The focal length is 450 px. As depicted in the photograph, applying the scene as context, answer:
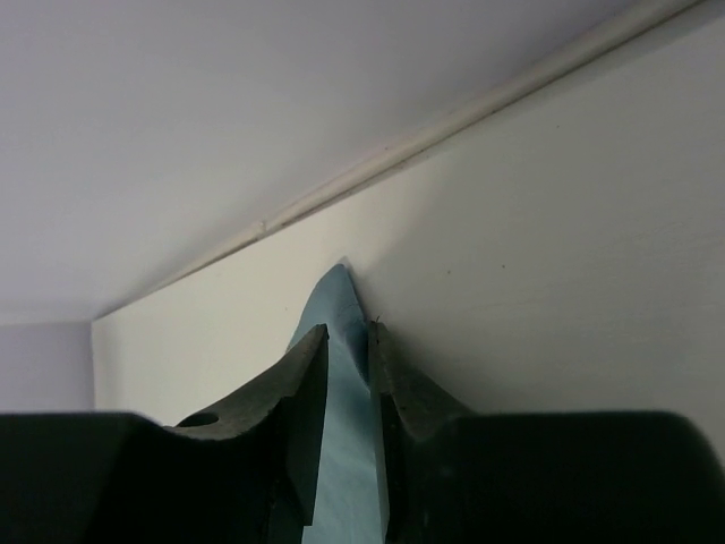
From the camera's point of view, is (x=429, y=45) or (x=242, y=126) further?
(x=242, y=126)

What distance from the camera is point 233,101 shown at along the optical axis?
12.6cm

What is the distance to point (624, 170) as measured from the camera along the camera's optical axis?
9.5 centimetres

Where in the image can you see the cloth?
(346,330)

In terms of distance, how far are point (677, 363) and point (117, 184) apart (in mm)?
196

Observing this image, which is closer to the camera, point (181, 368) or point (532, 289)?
point (532, 289)

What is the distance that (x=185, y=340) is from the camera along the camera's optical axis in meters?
0.339

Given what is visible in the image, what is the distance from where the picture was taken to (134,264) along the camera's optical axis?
0.341 m

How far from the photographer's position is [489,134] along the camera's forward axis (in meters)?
0.123

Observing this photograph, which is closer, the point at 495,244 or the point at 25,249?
the point at 495,244

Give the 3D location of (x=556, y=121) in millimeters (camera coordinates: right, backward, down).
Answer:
(46, -107, -37)

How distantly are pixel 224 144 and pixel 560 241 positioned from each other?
4.40 inches

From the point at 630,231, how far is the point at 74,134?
157 mm

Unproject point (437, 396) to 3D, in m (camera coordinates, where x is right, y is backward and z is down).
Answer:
(0.014, -0.087, 0.024)

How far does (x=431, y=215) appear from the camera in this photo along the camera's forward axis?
0.459 ft

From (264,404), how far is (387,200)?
92 millimetres

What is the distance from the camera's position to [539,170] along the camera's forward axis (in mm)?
111

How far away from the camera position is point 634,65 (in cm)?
9.4
